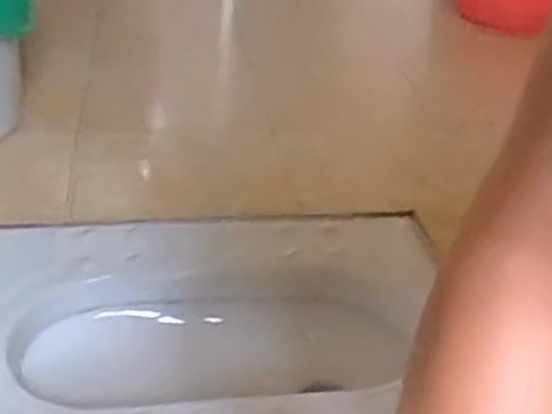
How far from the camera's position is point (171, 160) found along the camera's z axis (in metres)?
1.26

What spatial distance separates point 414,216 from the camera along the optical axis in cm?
100.9

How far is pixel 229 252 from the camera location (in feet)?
3.00

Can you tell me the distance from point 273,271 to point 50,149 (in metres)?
0.44

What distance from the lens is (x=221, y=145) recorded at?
1327mm

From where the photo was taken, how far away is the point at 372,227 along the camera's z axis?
949 millimetres

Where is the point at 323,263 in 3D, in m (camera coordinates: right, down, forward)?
(0.058, 0.070, 0.914)

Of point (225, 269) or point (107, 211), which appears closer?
point (225, 269)

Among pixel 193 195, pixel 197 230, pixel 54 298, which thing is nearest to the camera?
pixel 54 298

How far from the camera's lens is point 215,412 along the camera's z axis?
0.67 m

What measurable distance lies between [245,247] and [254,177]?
0.50m

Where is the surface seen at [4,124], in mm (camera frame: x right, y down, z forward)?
(-503, -151, 1406)

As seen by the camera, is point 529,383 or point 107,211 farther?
point 107,211

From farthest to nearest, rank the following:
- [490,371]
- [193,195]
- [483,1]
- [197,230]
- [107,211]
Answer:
[483,1], [193,195], [107,211], [197,230], [490,371]

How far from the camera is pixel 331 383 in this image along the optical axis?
88.5cm

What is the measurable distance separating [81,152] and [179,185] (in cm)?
19.1

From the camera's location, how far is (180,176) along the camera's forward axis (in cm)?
129.2

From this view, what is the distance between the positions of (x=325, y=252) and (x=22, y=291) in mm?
357

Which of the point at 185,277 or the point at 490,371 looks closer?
the point at 490,371

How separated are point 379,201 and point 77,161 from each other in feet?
3.51

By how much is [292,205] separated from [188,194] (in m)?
0.27

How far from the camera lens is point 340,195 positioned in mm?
2005

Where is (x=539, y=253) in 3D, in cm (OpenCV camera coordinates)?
(10.6, 1.9, 29.7)
